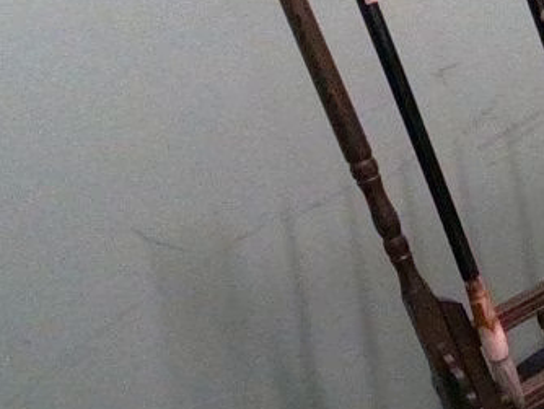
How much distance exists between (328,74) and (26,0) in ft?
0.64

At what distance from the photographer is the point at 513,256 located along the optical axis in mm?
370

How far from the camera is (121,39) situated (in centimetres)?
35.3

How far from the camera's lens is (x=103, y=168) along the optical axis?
1.185 feet

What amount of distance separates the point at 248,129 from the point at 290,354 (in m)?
0.13

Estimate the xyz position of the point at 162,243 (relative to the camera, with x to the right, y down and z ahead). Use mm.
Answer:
(-60, 22, 366)

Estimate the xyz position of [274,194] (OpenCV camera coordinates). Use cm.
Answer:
(0.2, -0.6, 36.9)

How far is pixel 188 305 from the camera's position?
1.204 feet

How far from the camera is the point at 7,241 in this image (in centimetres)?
36.1

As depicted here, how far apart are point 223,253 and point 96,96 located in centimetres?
10.8

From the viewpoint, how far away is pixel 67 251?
364mm

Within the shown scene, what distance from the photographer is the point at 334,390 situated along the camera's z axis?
1.175 ft

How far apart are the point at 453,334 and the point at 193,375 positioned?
6.93 inches

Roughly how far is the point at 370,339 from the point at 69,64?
0.723ft

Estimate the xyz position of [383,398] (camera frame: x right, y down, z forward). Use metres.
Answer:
(0.064, 0.110, 0.360)

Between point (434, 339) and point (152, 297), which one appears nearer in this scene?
point (434, 339)

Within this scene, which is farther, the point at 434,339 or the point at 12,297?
the point at 12,297

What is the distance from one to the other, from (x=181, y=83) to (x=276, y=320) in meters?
0.14

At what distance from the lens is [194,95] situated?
362 mm

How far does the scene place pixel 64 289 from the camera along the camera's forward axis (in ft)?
1.20
